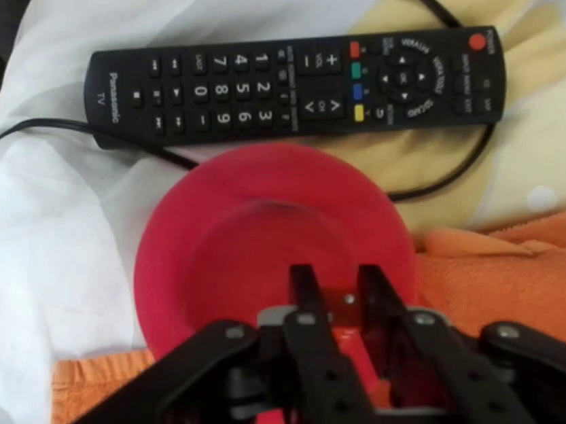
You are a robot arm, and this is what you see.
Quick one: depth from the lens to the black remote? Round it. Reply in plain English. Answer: It's about 0.25 metres away.
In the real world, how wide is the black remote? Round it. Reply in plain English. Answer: 0.05 metres wide.
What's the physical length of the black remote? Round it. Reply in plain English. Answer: It comes to about 0.21 metres.
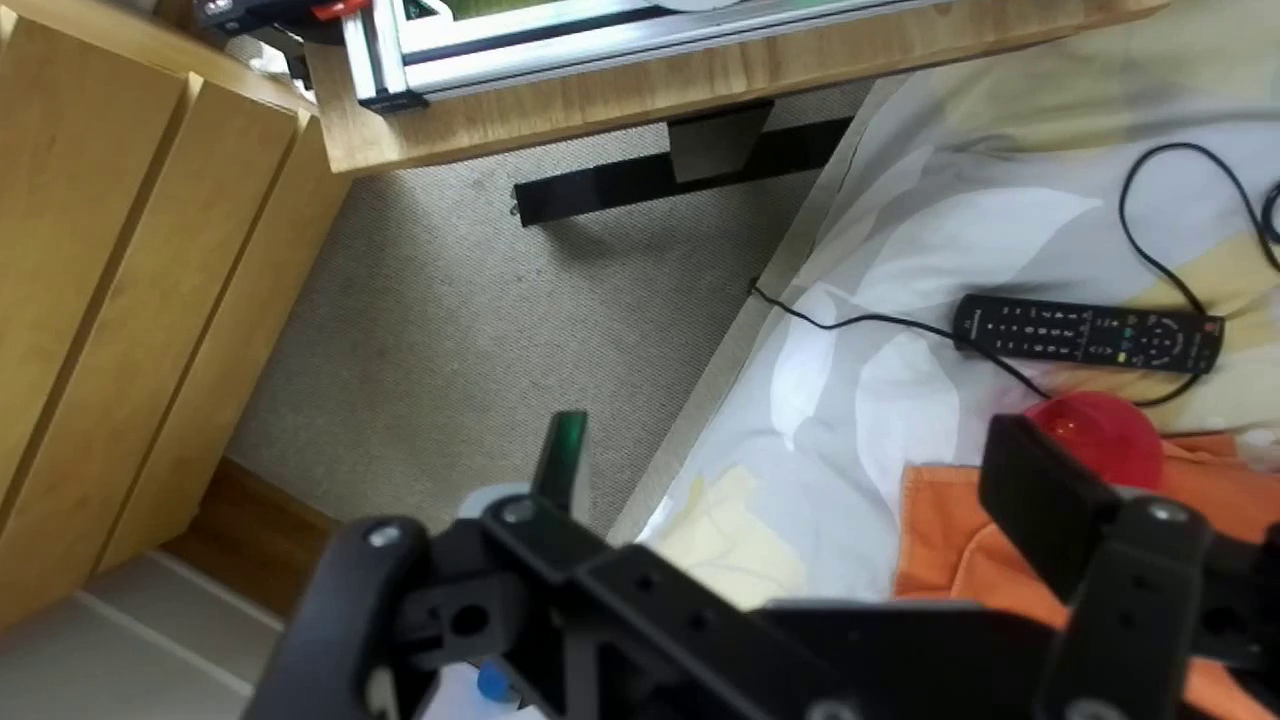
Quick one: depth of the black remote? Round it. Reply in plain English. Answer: It's about 0.60 metres away.
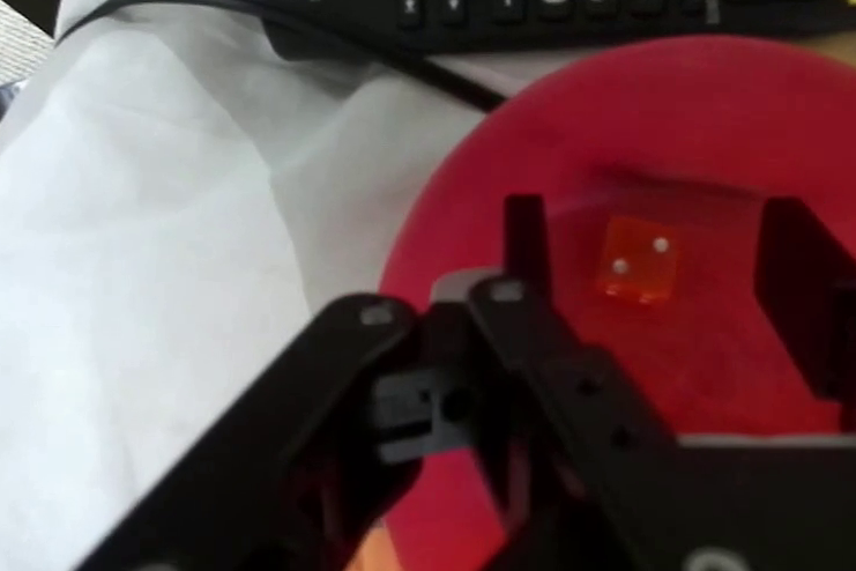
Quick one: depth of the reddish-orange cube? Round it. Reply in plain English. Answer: It's about 0.19 metres away.
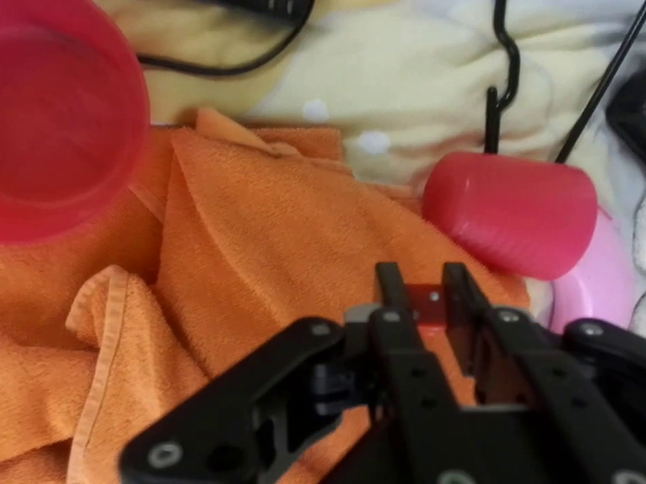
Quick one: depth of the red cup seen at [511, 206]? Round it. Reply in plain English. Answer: It's about 0.28 metres away.
